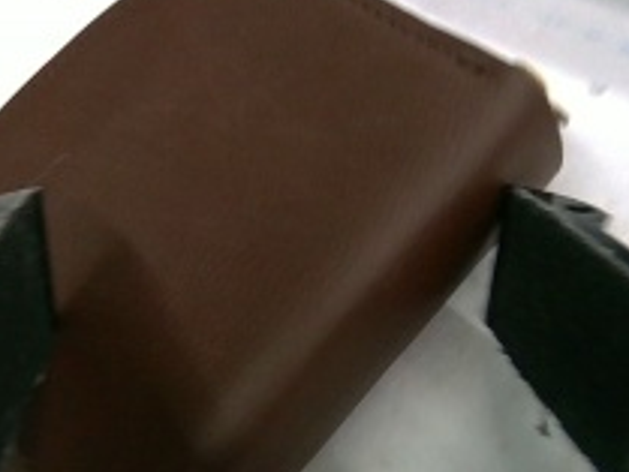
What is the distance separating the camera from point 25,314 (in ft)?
0.268

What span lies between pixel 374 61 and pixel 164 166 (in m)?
0.036

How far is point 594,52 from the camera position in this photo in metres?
0.131

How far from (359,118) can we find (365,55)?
0.039ft

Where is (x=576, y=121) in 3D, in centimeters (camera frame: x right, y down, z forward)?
(4.6, -2.0, 12.5)

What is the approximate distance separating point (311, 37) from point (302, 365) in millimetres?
53

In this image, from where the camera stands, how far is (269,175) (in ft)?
0.320

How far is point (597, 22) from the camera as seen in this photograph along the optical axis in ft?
0.442

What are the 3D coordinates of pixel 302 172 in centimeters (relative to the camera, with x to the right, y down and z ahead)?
(-0.2, -0.9, 9.7)

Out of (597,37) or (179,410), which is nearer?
(179,410)

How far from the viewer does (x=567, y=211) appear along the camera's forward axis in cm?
8.9

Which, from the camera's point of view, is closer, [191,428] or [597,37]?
[191,428]

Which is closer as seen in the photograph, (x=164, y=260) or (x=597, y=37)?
(x=164, y=260)

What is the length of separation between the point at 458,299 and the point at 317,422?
33 millimetres

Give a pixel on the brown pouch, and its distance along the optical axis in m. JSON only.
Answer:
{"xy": [245, 236], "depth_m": 0.095}

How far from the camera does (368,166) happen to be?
3.76 inches

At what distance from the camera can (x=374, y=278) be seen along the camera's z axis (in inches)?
3.52

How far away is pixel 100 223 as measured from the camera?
100 mm
